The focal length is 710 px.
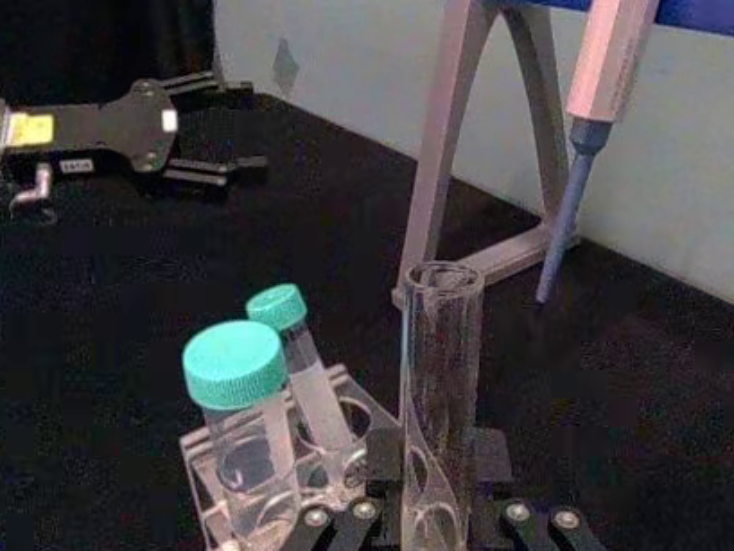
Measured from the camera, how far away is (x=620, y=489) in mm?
344

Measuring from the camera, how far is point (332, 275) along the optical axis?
54.0cm

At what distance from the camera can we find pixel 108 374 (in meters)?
0.457

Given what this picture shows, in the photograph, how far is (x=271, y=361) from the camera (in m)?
0.242

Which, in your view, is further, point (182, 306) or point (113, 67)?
point (113, 67)

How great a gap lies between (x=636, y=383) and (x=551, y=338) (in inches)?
2.44

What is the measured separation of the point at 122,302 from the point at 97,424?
133 mm

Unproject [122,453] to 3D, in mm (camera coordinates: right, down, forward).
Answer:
(-132, 96, 396)

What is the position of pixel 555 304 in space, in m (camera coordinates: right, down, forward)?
(0.130, 0.019, 0.481)

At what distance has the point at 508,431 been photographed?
1.259ft

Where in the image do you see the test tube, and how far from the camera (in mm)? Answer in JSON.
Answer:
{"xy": [440, 388], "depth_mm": 140}

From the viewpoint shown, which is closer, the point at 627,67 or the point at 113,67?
the point at 627,67

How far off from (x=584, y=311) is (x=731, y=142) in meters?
0.143

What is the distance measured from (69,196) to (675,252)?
0.562m

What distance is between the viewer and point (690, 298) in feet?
1.548

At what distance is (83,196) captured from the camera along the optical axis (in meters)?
0.707

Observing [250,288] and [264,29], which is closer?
[250,288]

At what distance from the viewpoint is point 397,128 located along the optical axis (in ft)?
2.428
